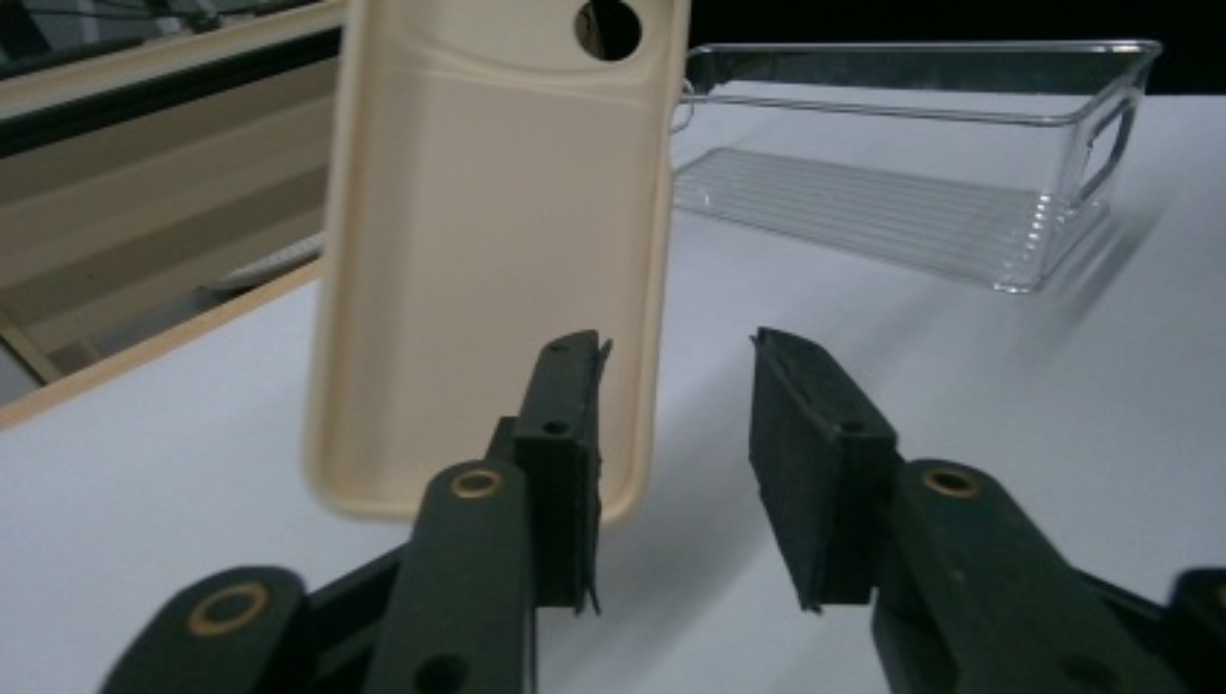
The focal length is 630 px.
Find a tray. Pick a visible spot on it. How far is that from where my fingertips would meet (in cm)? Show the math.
Where the fingertips would meet: pixel (667, 388), depth: about 11.4 cm
Tray: pixel (498, 189), depth: about 17.3 cm
Forward = object depth - fingertip depth = 17.3 - 11.4 = 5.9 cm
Right of the fingertips: about -4.1 cm
Down from the fingertips: about -5.1 cm
Straight-line distance = sqrt(forward^2 + right^2 + down^2) = sqrt(5.9^2 + (-4.1)^2 + (-5.1)^2) = 8.8 cm
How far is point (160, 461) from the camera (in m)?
0.287
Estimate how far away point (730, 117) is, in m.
0.379
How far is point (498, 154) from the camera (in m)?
0.174
